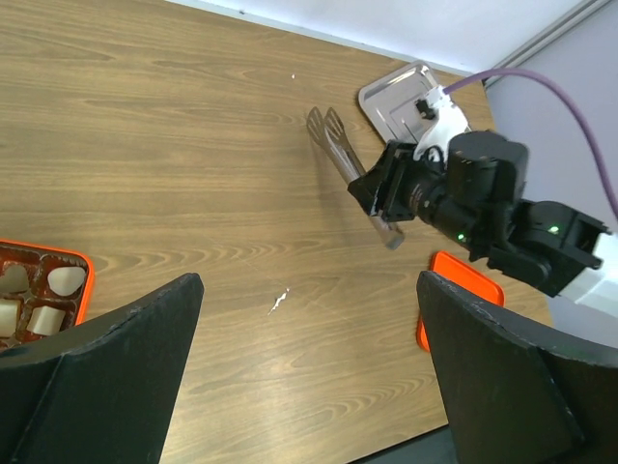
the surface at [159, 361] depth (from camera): 0.111 m
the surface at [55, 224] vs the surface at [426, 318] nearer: the surface at [426, 318]
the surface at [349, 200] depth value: 0.624 m
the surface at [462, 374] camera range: 0.106 m
